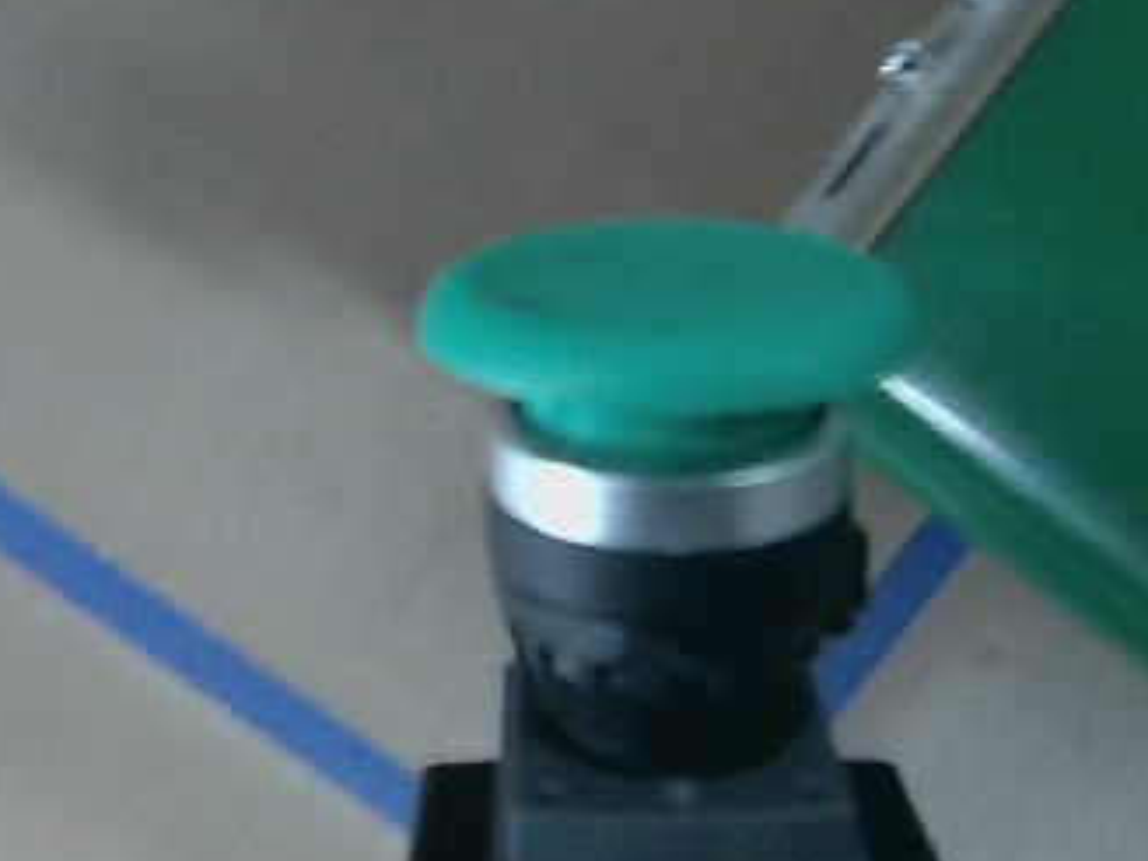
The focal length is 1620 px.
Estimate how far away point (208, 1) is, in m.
0.269
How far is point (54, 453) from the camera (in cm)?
27.8
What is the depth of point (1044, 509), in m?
0.215
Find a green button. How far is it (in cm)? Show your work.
Pixel: (659, 348)
Endpoints: (425, 346), (911, 346)
Span in the image = 911 - 425 = 486 px
True span: about 4.1 cm
Depth = focal length * true span / span in the image = 1620 * 4.1 / 486 = 13.7 cm
